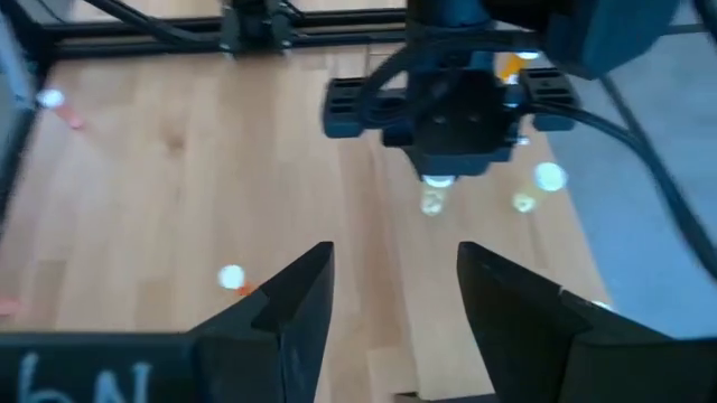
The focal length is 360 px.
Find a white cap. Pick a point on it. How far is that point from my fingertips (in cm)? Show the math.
Where the fingertips would meet: pixel (391, 259), depth ≈ 10.9 cm
White cap: pixel (551, 175), depth ≈ 32.7 cm
Forward = object depth - fingertip depth = 32.7 - 10.9 = 21.8 cm
Right of the fingertips ≈ 16.9 cm
Down from the fingertips ≈ -4.0 cm
Straight-line distance = √(forward² + right² + down²) = √(21.8² + 16.9² + (-4.0)²) = 27.9 cm
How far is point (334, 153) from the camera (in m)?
0.570
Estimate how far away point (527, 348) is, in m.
0.068
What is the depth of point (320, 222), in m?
0.517
